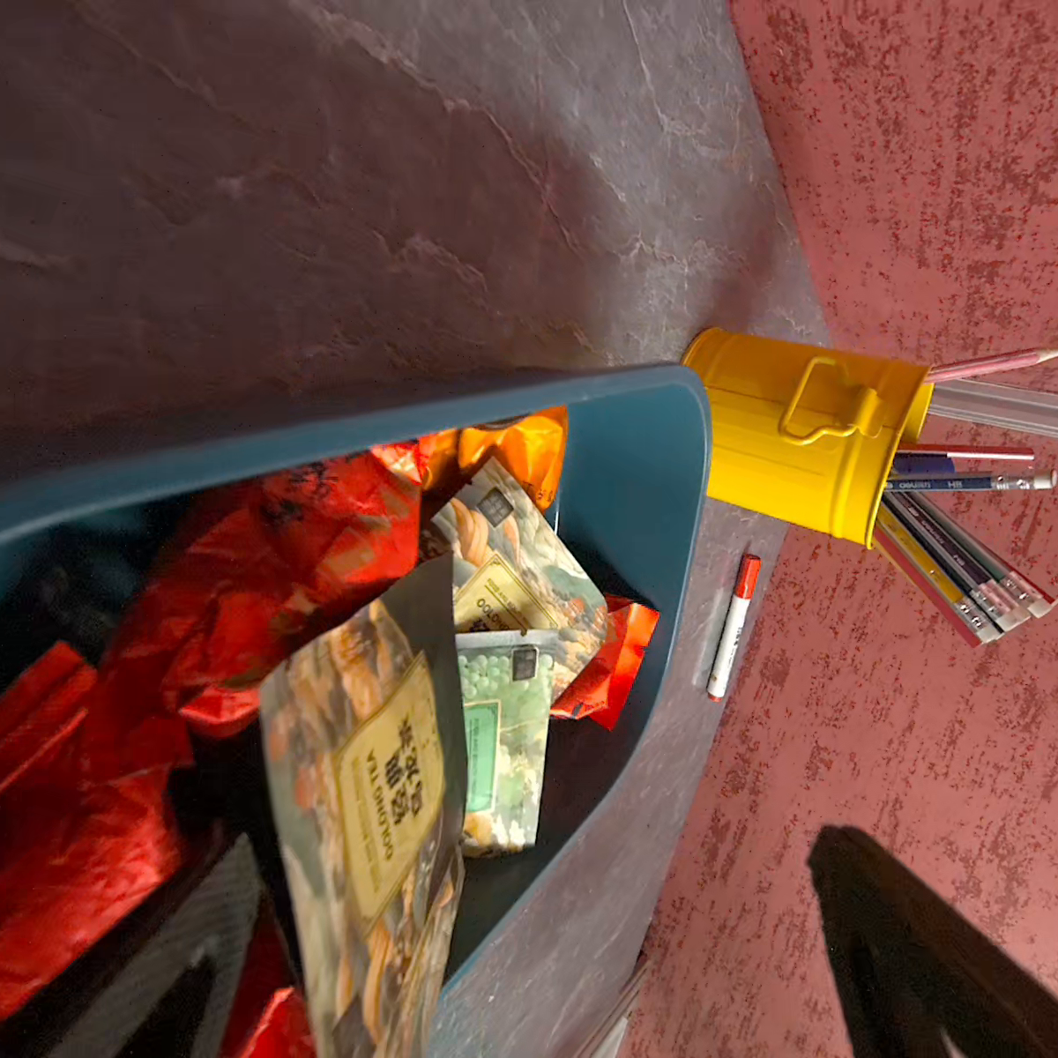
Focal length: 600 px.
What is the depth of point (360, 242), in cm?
15.6
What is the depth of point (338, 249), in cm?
15.1
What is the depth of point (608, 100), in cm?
21.8
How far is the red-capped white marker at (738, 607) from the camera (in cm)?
56.8
